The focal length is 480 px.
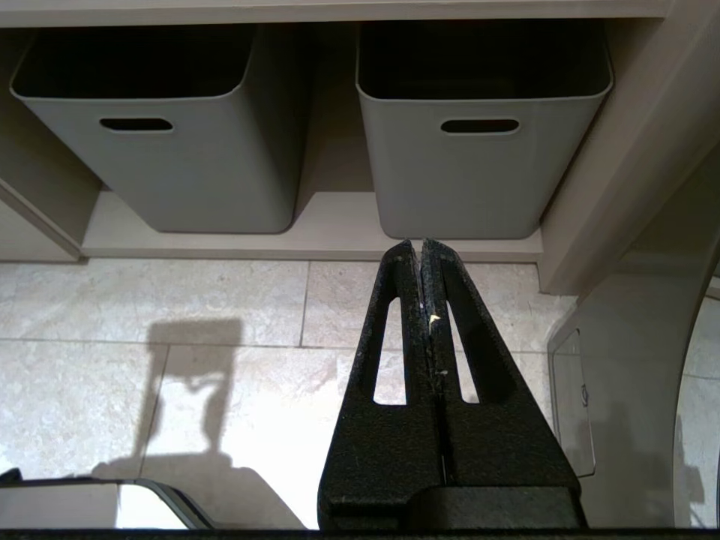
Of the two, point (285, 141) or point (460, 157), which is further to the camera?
point (285, 141)

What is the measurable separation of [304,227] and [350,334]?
0.577 feet

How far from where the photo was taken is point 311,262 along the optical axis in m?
0.768

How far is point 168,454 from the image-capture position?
2.163 feet

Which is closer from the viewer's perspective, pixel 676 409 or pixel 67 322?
pixel 676 409

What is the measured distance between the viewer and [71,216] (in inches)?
29.38

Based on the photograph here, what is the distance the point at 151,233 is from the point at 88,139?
22.7 cm

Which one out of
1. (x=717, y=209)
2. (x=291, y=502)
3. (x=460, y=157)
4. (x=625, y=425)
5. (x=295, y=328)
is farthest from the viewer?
(x=295, y=328)

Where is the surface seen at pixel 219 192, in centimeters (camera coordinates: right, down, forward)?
(-18.1, -10.1, 64.3)

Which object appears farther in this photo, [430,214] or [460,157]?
[430,214]

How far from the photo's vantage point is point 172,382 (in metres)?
0.702

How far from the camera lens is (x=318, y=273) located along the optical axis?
0.760 meters

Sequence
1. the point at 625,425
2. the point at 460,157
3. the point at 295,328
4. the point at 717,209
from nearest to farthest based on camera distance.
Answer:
the point at 717,209, the point at 625,425, the point at 460,157, the point at 295,328

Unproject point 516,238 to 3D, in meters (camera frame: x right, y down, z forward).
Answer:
(0.226, -0.046, 0.696)

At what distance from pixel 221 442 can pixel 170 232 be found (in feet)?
1.053

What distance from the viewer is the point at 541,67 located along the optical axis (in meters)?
0.632

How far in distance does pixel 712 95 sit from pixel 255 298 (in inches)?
23.75

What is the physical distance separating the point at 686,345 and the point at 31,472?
77.6 cm

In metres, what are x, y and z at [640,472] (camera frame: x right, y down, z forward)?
(0.226, 0.162, 0.382)

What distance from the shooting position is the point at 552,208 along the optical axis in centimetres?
64.6

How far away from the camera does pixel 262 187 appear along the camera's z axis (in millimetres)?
635

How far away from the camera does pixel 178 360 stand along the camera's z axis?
71.6 centimetres

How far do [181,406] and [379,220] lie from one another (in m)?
0.387
